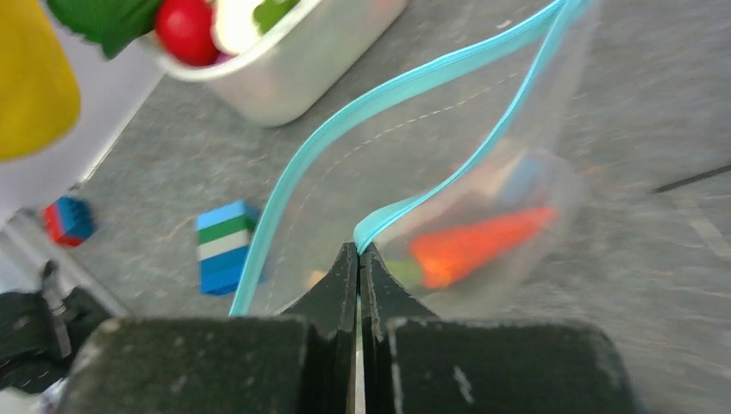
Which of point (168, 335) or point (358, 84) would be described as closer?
point (168, 335)

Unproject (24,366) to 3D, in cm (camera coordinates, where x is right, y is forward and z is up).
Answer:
(-31.1, 34.0, -14.5)

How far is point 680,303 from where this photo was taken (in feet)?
1.054

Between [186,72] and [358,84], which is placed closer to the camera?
[186,72]

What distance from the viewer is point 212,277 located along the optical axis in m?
0.419

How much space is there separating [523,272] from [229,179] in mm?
376

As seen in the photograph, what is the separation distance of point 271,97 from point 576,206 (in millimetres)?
348

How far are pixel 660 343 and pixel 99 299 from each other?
2.060 ft

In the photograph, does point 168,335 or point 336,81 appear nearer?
point 168,335

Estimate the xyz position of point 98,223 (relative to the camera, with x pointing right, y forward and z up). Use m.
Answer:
(-0.386, 0.538, -0.023)

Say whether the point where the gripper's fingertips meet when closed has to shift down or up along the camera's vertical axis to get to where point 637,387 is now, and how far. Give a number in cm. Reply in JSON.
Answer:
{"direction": "down", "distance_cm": 13.4}

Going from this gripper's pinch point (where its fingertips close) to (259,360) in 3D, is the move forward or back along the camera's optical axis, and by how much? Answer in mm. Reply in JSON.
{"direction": "back", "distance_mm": 118}

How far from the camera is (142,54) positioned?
60.4 cm

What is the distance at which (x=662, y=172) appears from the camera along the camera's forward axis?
0.359 meters

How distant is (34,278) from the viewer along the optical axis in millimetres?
534

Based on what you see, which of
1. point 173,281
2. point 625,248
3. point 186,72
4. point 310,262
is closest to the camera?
point 625,248

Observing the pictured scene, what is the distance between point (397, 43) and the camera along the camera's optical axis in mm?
497

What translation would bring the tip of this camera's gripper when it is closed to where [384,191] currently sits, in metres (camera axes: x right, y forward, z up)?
(0.027, 0.290, 0.036)

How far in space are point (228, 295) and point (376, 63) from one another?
0.350 meters

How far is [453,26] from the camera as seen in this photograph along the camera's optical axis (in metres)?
0.482

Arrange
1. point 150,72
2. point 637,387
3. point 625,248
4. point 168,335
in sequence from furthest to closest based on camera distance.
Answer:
point 150,72, point 625,248, point 637,387, point 168,335

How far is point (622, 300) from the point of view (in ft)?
1.093

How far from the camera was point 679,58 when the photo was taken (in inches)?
15.38

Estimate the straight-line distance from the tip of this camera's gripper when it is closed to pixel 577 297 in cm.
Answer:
28.7

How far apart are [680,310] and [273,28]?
44.4cm

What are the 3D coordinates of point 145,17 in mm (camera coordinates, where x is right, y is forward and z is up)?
(-227, 384, 198)

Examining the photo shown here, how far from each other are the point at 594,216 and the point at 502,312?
131 mm
